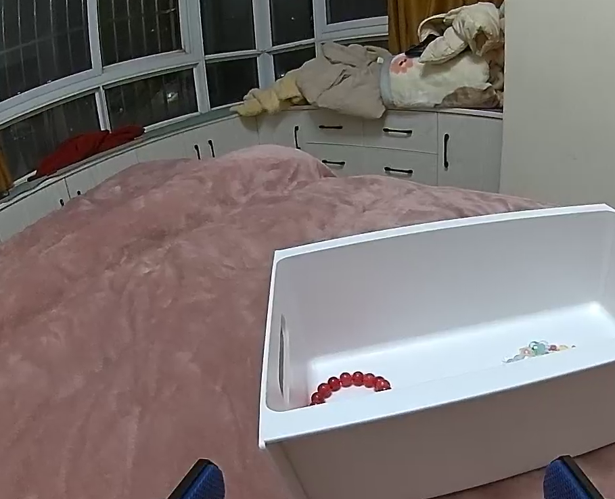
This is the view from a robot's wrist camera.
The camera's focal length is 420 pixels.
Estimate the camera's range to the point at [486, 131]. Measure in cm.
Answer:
134.4
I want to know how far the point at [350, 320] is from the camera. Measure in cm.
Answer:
32.7
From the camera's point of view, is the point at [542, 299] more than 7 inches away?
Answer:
yes
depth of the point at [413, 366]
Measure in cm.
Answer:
30.8
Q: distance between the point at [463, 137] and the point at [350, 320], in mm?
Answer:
1303
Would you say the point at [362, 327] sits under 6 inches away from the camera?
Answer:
no
